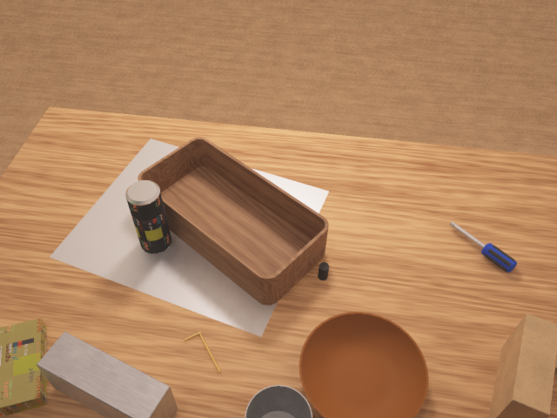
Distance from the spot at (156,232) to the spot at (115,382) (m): 0.26
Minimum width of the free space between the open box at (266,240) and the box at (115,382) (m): 0.20
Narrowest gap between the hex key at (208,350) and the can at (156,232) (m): 0.17
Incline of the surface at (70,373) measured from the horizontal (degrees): 0
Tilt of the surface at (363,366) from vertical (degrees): 90
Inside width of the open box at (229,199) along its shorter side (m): 0.15
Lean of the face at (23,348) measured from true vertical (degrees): 90
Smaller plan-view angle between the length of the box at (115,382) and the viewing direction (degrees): 64
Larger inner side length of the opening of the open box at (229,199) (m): 0.31
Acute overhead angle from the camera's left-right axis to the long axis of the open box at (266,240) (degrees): 42
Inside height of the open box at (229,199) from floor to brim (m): 0.07
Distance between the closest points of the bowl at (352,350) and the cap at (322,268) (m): 0.09
